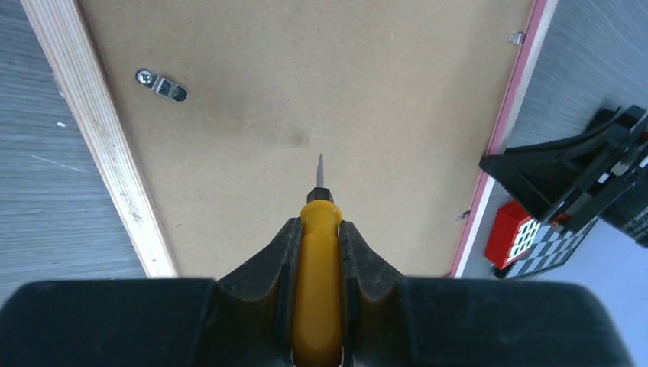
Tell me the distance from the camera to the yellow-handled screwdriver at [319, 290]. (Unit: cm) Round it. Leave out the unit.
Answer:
9
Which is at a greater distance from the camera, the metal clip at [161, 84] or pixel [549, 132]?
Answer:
pixel [549, 132]
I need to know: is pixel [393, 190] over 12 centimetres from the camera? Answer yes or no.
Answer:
Yes.
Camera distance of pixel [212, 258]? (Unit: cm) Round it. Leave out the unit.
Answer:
22
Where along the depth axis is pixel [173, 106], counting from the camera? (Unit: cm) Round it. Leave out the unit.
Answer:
16
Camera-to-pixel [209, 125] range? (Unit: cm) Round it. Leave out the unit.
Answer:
18
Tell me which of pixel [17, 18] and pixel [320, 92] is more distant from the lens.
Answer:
pixel [320, 92]
